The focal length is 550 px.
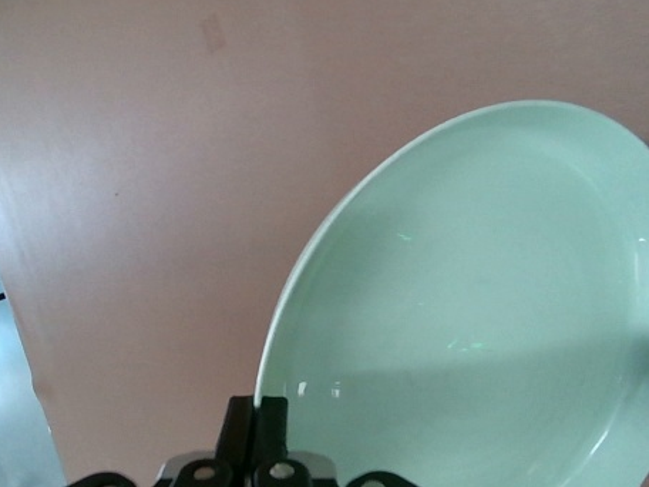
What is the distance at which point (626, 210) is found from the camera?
0.181 metres

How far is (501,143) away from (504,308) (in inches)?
2.10

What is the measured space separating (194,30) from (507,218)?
388 mm

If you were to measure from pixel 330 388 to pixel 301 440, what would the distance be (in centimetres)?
1.9

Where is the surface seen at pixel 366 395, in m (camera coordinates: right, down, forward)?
(0.013, 0.047, 0.174)

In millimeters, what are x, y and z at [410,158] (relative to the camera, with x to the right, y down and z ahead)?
(23, -23, 151)

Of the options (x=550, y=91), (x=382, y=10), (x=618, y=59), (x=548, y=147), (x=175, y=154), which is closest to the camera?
(x=548, y=147)

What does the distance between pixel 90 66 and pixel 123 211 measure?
16.5 cm

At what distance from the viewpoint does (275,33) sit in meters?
0.417

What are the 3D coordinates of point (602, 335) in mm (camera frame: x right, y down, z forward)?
(95, 31, 196)

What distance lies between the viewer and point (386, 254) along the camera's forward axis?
0.531 feet

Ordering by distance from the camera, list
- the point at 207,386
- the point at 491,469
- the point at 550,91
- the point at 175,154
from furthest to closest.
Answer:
the point at 207,386
the point at 175,154
the point at 550,91
the point at 491,469

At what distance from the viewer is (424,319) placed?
172 millimetres

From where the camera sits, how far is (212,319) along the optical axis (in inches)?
22.73

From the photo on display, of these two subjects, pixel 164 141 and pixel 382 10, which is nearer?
pixel 382 10

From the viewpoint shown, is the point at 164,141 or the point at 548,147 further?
the point at 164,141

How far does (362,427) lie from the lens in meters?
0.177

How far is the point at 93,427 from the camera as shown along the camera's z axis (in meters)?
0.870

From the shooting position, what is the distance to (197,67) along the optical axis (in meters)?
0.481

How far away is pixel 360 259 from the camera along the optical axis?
0.160 m

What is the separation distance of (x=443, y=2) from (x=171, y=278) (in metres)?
0.407

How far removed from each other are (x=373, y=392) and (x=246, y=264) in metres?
0.354

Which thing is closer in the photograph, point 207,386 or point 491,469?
point 491,469
